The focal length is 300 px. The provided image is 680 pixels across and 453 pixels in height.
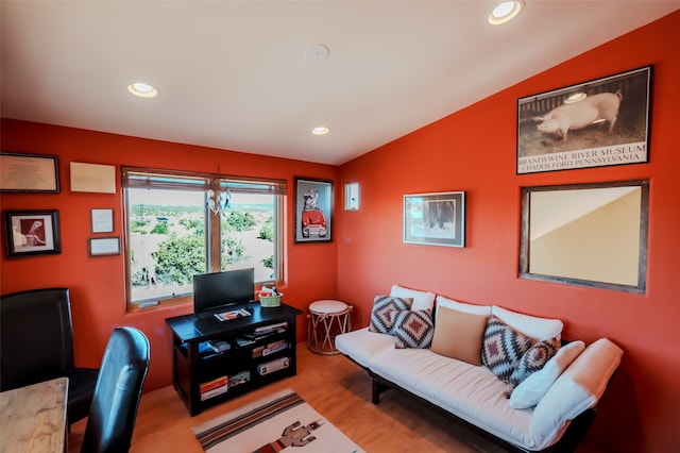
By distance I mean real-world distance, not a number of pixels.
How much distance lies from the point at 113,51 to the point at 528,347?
3150 mm

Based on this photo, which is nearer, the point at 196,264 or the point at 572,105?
the point at 572,105

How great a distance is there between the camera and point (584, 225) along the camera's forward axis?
2.08 meters

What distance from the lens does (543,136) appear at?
7.31ft

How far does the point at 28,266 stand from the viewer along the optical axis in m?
2.16

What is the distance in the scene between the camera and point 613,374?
1.77 m

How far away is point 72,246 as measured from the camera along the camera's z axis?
232cm

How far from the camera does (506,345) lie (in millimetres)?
2209

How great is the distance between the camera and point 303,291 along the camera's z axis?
3746 mm

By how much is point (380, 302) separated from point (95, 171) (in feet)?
9.10

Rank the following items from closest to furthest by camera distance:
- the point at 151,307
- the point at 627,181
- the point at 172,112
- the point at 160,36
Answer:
the point at 160,36
the point at 627,181
the point at 172,112
the point at 151,307

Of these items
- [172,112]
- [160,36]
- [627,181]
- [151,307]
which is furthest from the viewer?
[151,307]

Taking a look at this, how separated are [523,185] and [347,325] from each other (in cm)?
255

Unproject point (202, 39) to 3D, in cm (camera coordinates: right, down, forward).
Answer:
(-72, -97, 155)

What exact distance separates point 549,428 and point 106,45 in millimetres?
2989

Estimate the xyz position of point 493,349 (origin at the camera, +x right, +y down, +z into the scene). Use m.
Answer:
(1.17, 0.93, 2.27)

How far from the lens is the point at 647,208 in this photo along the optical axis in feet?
6.05

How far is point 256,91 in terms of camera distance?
2111 millimetres

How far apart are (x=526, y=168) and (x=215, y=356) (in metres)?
2.94

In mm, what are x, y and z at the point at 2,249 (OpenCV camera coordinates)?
(-2339, 158, 2068)

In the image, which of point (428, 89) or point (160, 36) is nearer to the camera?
point (160, 36)

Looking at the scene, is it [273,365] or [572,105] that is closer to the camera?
[572,105]

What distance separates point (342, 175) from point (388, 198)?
2.81ft
